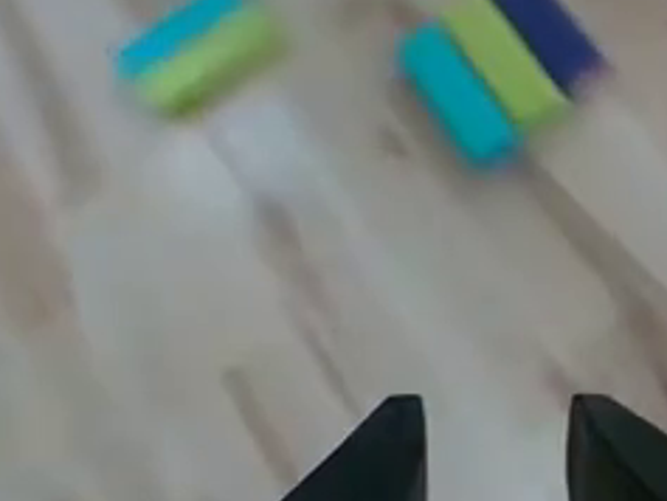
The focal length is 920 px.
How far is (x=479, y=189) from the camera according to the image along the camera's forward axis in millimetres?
411

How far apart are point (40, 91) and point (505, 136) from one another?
0.888 ft

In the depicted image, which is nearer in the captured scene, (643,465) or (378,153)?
(643,465)

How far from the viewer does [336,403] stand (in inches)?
15.92

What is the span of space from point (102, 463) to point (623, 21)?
31.7cm

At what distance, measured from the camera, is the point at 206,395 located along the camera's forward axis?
1.410 ft

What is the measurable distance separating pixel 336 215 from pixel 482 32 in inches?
4.26

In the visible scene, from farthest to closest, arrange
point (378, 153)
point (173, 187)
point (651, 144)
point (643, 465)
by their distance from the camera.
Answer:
point (173, 187) > point (378, 153) > point (651, 144) > point (643, 465)

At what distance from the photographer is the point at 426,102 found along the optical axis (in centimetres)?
43.5

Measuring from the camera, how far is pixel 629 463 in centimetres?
8.2

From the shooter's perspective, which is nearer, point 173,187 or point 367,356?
point 367,356

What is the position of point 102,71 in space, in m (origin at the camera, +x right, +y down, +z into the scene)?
(-0.123, -0.096, 0.515)

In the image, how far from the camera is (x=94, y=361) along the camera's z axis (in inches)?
18.05

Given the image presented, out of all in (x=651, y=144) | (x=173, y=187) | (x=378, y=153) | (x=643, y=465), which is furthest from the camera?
(x=173, y=187)

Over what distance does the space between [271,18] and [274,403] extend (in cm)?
20.2

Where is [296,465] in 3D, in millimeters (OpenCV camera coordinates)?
(-15, 95, 402)

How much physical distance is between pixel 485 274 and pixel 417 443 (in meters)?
0.312

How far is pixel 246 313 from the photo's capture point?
0.436 meters

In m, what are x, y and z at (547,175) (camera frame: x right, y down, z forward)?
(0.096, -0.033, 0.401)

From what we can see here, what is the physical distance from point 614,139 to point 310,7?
0.575 feet

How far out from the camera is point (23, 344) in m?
0.477

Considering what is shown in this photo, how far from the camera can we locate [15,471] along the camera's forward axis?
0.455m

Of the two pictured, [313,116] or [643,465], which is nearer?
[643,465]
